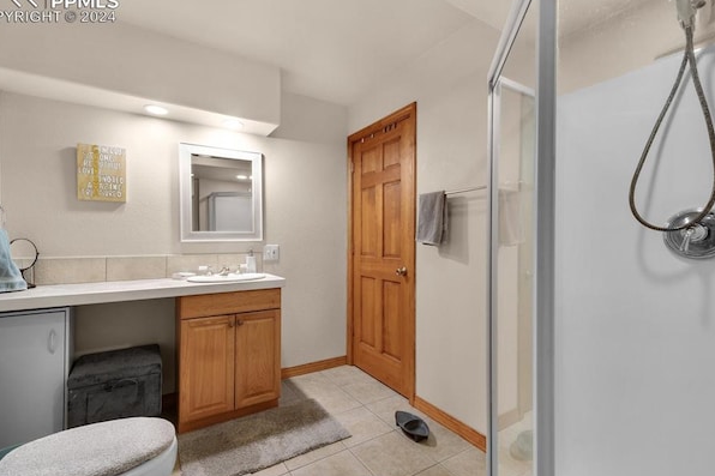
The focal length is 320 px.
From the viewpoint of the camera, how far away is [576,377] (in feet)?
4.67

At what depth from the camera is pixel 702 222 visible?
1.12m

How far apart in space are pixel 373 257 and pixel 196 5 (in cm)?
205

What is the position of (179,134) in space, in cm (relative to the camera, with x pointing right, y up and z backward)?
(-130, 75, -229)

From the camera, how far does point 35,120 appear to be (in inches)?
73.8

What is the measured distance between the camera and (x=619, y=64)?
1268 millimetres

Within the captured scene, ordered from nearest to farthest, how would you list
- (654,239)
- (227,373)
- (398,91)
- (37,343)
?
(654,239), (37,343), (227,373), (398,91)

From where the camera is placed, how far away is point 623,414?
4.23ft

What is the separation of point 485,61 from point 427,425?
2212mm

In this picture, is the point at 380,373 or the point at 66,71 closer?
the point at 66,71

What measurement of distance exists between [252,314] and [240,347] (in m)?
0.21

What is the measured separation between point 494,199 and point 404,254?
3.92 feet

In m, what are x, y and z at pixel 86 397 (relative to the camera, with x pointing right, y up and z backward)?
(-1.41, -0.83, -1.64)

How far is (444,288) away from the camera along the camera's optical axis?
2062 mm

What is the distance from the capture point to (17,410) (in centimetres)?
150

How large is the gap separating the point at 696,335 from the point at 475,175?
1.12 metres

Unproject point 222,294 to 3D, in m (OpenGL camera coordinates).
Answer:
(-0.84, -0.35, -1.96)

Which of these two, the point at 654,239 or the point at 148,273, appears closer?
the point at 654,239

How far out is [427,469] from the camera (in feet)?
5.40

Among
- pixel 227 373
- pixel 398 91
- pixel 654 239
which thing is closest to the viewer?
pixel 654 239

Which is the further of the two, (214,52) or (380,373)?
(380,373)

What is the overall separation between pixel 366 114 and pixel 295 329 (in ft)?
6.52

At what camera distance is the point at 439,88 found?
6.83 ft
